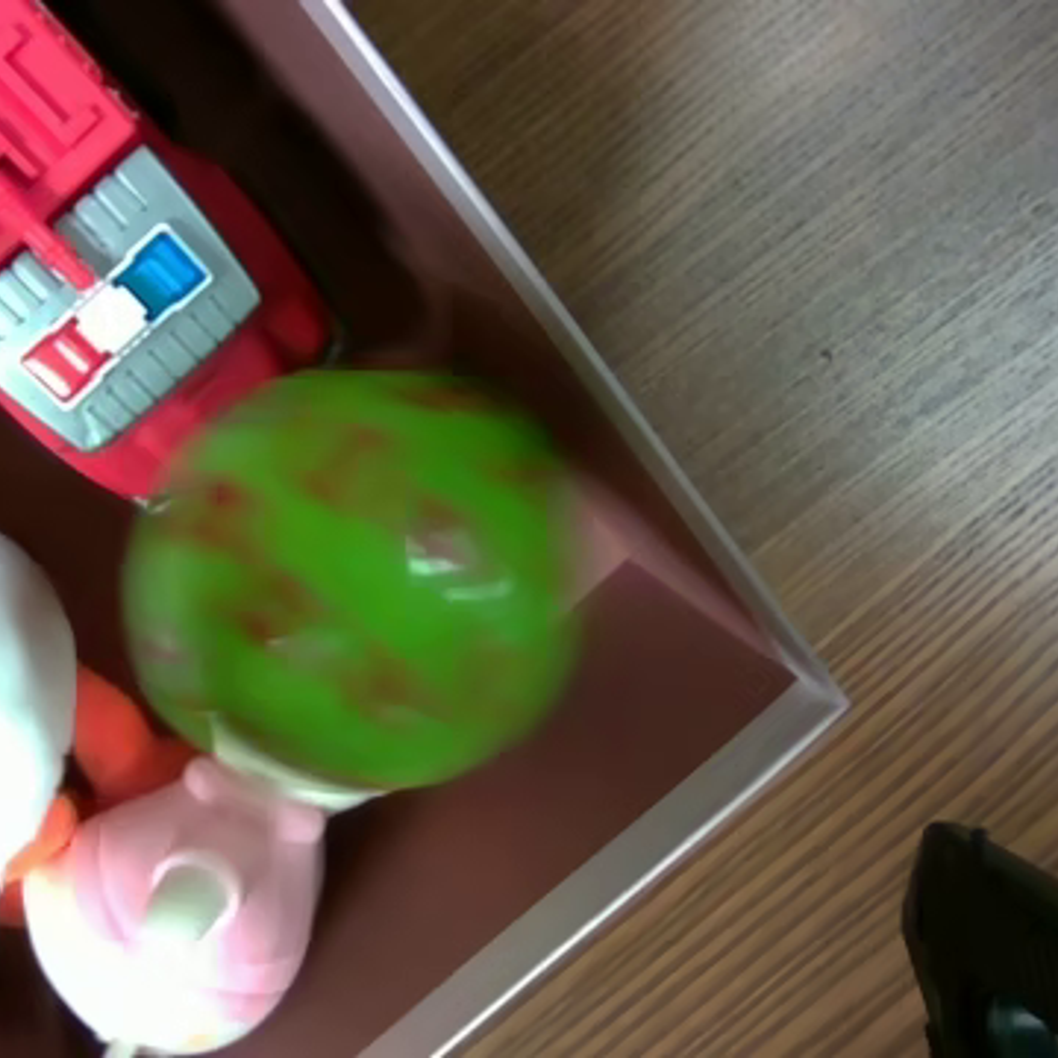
> With the camera held level facing north, which way from centre lies the green ball, east or west?
A. east
B. west
B.
> Looking at a transparency of this image from the side where it reads correctly, is the green ball to the right or left?
A. left
B. right
A.
